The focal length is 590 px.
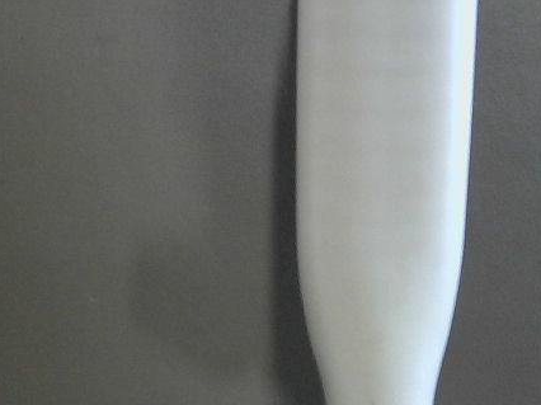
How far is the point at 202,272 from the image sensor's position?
21.2 centimetres

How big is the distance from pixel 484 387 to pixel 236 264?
10.0 cm

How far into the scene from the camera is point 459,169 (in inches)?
6.45

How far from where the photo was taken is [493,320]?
20.3 centimetres

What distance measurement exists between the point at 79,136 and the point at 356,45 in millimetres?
106

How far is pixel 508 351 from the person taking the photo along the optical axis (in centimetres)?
20.3

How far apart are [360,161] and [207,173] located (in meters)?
0.069

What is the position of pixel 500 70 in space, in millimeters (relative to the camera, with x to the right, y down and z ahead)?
(81, -46, 201)

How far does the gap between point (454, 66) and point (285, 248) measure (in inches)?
3.36

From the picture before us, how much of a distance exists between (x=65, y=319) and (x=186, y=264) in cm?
4.8

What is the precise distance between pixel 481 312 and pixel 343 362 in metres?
0.074

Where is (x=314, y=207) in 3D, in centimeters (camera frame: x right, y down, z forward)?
(1.2, 0.1, 16.6)

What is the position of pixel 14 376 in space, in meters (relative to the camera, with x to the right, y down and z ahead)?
(-0.092, 0.063, 0.219)

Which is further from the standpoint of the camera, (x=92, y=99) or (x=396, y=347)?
(x=92, y=99)

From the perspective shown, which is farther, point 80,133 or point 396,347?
point 80,133

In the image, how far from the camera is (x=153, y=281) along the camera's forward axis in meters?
0.214

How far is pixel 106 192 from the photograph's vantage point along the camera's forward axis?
0.214 metres

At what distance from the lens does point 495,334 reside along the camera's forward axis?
203 millimetres

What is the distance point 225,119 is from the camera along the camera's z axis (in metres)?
0.210

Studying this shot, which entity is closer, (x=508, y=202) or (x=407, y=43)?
(x=407, y=43)

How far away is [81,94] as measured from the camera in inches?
8.42
